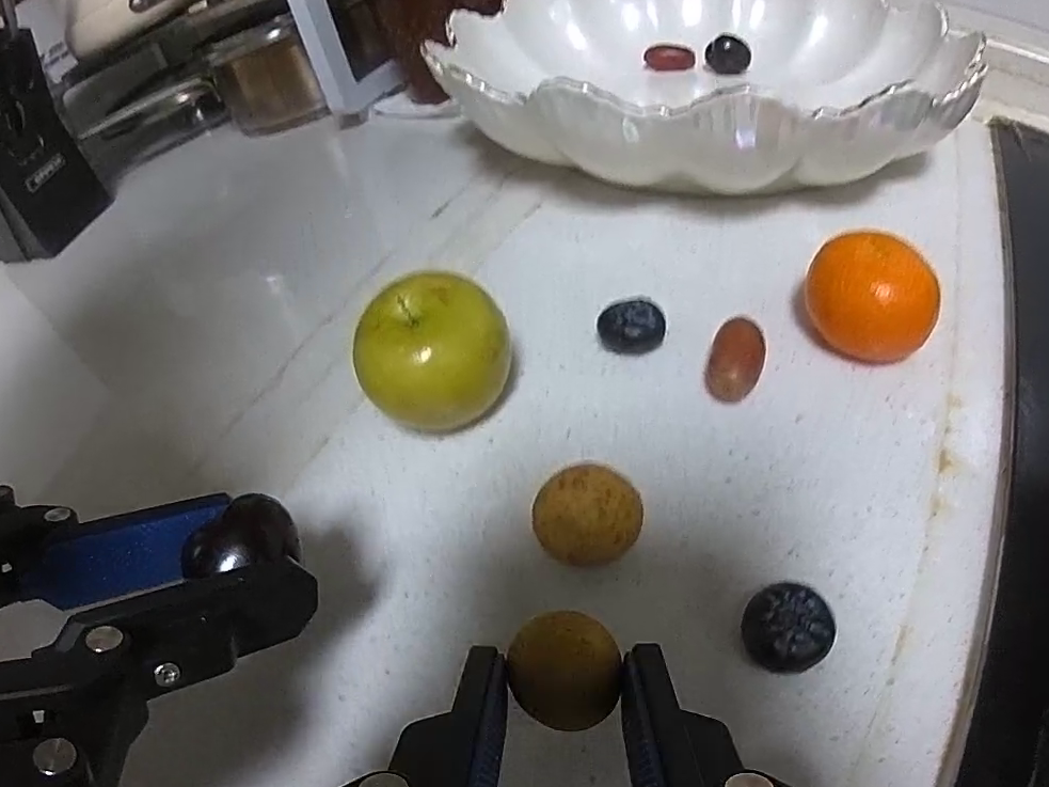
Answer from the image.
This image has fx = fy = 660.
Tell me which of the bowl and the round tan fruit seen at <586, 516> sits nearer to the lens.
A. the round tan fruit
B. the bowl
A. the round tan fruit
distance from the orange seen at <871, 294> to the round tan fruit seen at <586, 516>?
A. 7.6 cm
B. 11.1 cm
B. 11.1 cm
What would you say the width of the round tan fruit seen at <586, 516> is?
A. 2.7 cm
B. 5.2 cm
A. 2.7 cm
